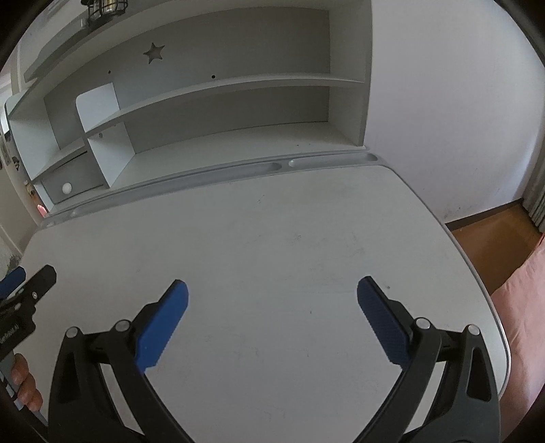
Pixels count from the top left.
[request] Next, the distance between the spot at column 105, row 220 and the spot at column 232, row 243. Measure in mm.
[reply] They're about 249 mm apart.
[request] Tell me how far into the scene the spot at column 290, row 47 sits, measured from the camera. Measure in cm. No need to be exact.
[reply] Looks like 34 cm.
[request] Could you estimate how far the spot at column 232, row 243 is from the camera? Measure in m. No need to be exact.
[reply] Looks like 0.23 m.
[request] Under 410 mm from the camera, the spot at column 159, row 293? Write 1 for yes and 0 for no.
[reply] 1
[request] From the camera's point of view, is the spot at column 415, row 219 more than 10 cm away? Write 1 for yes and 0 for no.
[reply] 1
